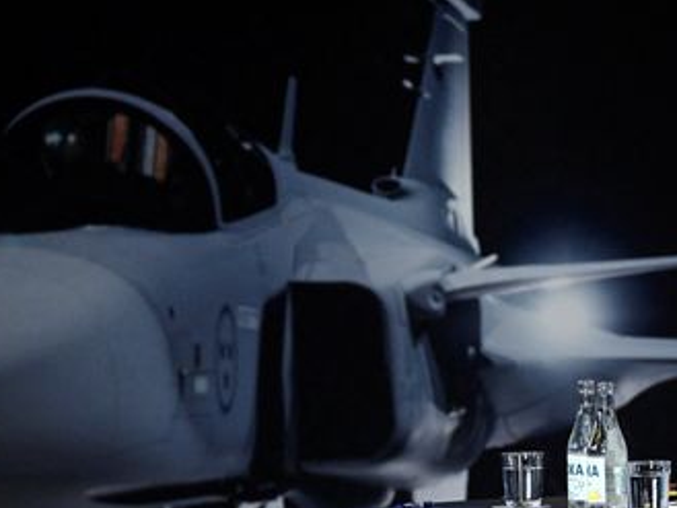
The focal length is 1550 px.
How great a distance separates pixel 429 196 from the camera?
4.38 meters

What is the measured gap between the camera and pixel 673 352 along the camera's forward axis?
14.9ft

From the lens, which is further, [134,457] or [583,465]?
[134,457]

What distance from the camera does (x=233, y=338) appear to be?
413cm

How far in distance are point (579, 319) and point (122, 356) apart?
4.54 ft

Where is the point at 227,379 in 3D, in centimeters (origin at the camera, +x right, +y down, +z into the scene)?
(-29, 33, 410)

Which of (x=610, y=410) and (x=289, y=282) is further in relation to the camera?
(x=289, y=282)

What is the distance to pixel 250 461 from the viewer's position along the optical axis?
4.15m

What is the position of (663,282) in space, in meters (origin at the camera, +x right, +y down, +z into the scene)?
(0.97, 0.08, 4.54)

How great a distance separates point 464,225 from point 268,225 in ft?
1.98

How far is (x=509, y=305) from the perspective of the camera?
4487mm

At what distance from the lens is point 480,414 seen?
4.45 meters

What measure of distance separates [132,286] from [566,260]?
4.27ft

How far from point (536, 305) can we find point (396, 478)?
65 cm

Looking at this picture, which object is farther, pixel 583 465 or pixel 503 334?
pixel 503 334

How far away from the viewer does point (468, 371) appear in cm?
447

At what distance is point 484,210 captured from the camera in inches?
176

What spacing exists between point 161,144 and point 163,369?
0.58 metres

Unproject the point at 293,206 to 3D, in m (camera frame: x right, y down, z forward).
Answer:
(-0.12, -0.13, 4.23)

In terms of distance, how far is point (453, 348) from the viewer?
14.6 feet

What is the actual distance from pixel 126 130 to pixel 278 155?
43 centimetres
